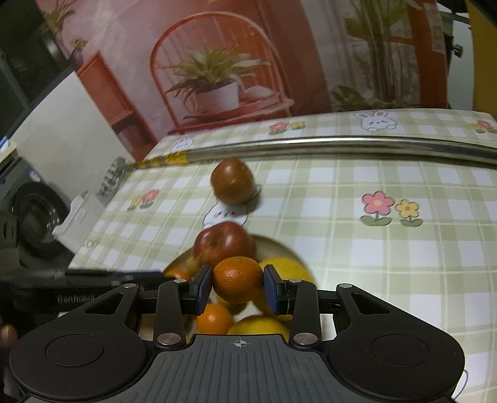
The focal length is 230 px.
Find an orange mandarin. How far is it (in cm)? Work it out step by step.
Position in the image: (237, 280)
Edges: (235, 256), (240, 302)
Size in pixels = sqrt((240 - 235)^2 + (302 - 256)^2) = 46 px
True size: about 2.7 cm
Distance from the camera = focal length * true size / size in pixels = 230 * 2.7 / 46 = 13.5 cm
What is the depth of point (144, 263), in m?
0.33
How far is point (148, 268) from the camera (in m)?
0.33
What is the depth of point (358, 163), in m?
0.30
